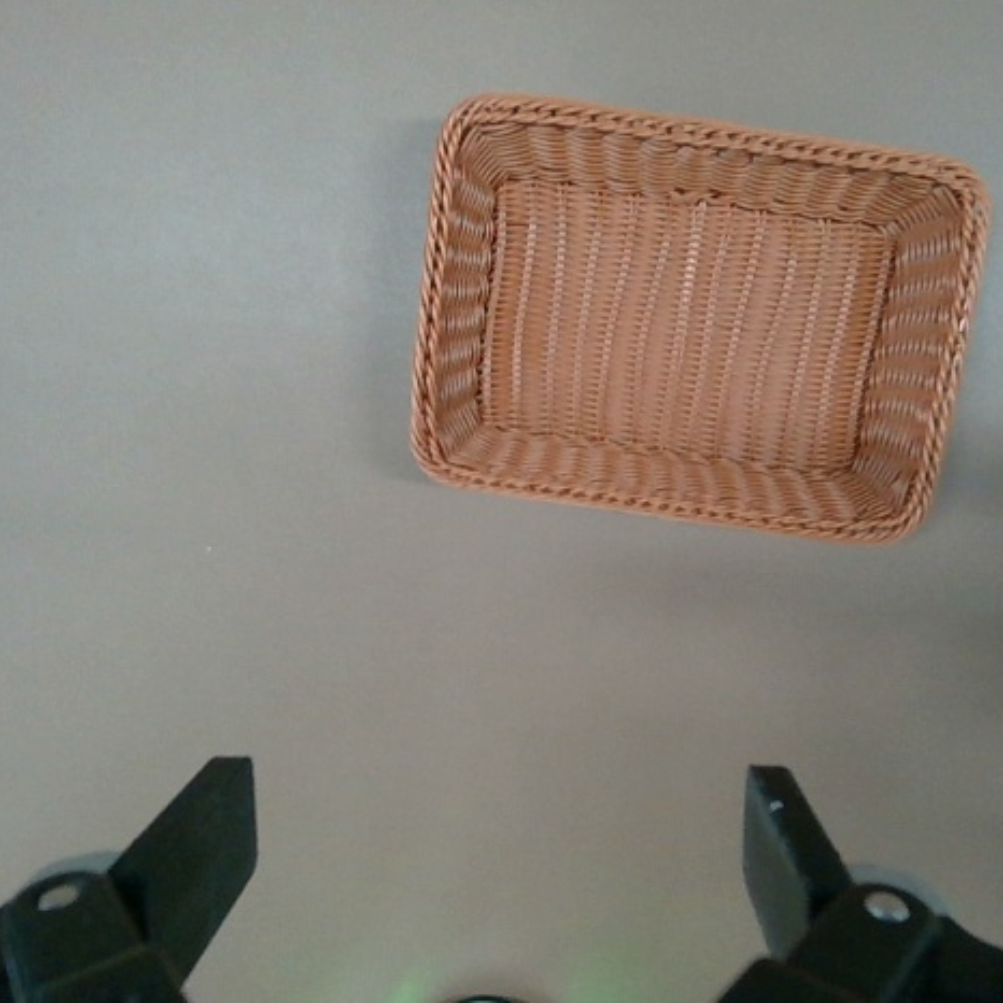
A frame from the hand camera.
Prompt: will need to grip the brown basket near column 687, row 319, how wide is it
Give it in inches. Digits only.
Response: 13.5

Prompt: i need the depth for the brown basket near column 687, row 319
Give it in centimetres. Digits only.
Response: 58.1

